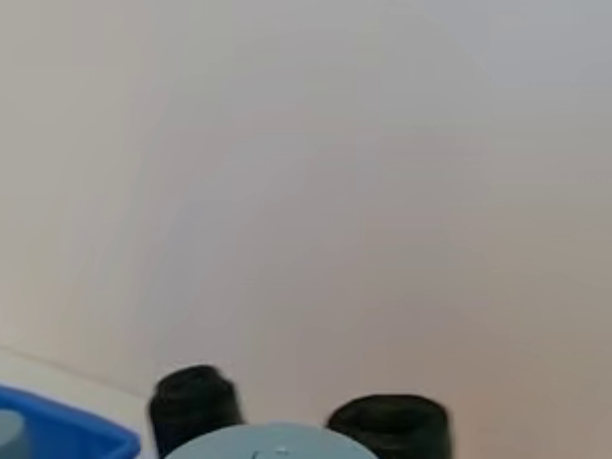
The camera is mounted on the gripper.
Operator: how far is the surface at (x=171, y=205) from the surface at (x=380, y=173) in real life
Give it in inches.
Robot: 7
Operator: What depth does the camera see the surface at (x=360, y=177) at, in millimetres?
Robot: 450
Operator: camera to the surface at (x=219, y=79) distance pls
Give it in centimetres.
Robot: 48
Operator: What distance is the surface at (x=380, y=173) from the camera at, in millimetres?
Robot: 442
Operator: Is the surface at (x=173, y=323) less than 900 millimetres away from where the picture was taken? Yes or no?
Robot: yes
